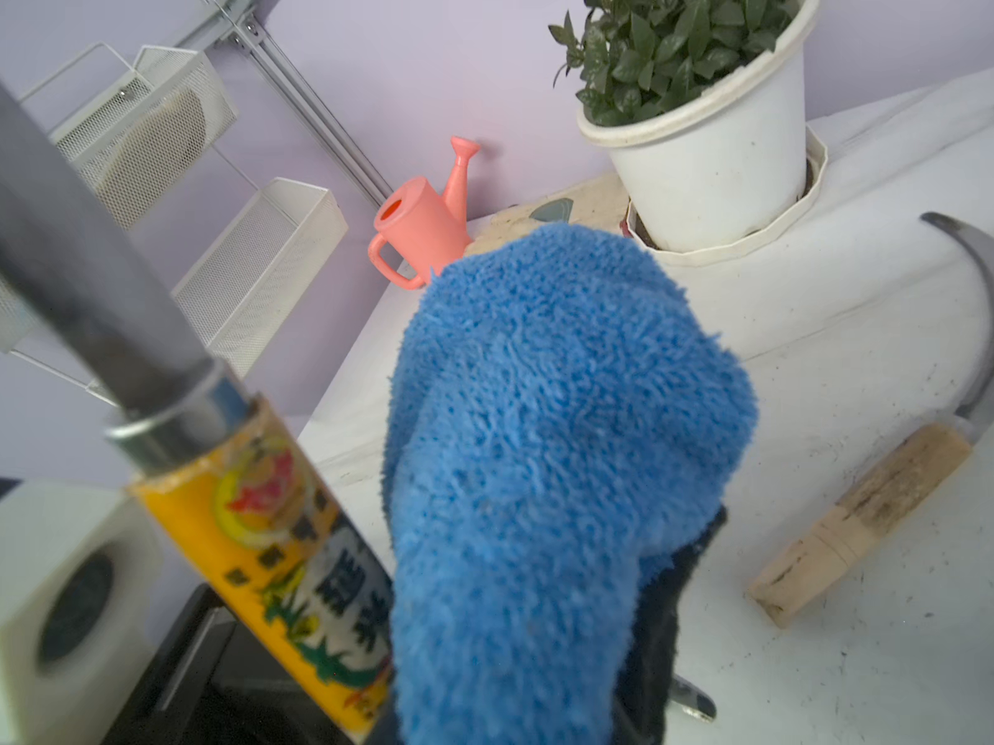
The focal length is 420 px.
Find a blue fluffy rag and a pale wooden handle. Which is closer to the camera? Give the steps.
Blue fluffy rag: at (574, 410), depth ≈ 5.9 cm
Pale wooden handle: at (906, 477), depth ≈ 20.6 cm
Comparison: 5.9 < 20.6
Closer: blue fluffy rag
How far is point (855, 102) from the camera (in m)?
0.389
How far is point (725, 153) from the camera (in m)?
0.293
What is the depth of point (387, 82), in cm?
59.0
